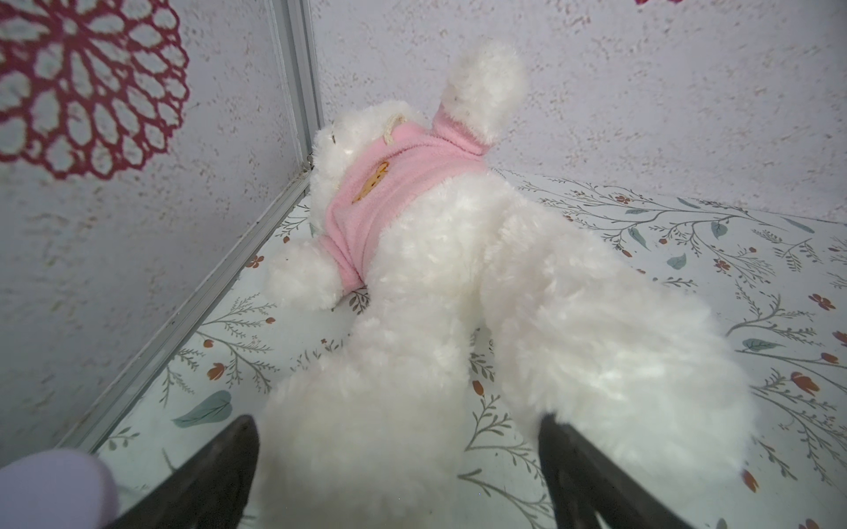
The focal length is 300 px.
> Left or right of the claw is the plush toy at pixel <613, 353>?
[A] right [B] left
A
